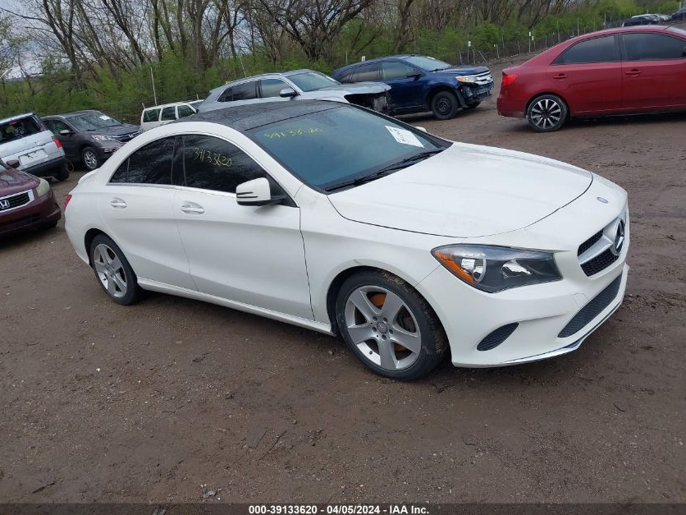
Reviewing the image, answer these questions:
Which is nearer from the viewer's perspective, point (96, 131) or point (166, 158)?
point (166, 158)

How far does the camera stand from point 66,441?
3751 mm

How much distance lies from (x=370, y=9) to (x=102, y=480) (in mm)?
29355

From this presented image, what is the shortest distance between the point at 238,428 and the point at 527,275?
180 cm

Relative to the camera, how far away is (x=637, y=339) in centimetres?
389

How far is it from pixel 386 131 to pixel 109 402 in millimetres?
2731

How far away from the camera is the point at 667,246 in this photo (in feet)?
17.4

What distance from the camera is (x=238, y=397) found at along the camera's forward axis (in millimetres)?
3949

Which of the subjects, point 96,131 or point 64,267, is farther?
point 96,131

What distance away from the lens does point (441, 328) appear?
137 inches

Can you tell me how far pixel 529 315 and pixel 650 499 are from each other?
97cm

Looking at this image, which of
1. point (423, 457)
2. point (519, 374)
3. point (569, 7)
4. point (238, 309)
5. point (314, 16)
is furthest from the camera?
point (569, 7)

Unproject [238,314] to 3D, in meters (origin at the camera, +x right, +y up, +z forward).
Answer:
(-0.85, -0.46, 5.21)

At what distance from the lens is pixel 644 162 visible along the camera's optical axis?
823cm

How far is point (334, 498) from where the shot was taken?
116 inches

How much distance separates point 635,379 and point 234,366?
8.18ft

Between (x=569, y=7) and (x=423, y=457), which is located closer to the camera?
(x=423, y=457)

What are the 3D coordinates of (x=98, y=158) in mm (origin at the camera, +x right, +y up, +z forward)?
(-6134, 2474, 16012)

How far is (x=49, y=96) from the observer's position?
24837mm

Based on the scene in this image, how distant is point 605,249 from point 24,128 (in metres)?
14.4

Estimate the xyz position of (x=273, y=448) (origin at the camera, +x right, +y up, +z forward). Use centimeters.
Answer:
(-37, -102, 338)

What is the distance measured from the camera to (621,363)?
12.1ft

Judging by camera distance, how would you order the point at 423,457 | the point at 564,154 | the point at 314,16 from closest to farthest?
the point at 423,457
the point at 564,154
the point at 314,16
